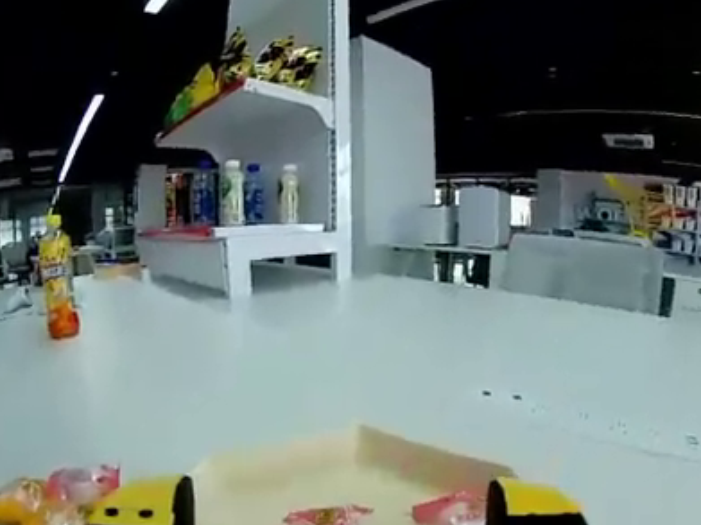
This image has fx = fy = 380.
[request] I'm wondering how far the drink bottle near column 56, row 280 is from the bowl near column 364, row 450. Use cm.
[reply] 58.9 cm.
[request] From the camera's point of view, is the bowl near column 364, row 450 more than 50 cm away?
[reply] No.
[request] Distance of the surface at column 545, row 176 from the lens in cm?
[reply] 491.4 cm.
[request] Depth of the drink bottle near column 56, row 280 from the viewer in cm?
[reply] 50.5 cm.
[request] depth check: the surface at column 216, row 348 vs the surface at column 427, row 99, which is farther
[reply] The surface at column 427, row 99.
[request] Quick one: depth of the surface at column 486, row 230 in cm?
[reply] 235.1 cm.
[request] From this vantage point, how far off is the surface at column 436, row 370 in cm?
[reply] 43.4 cm.
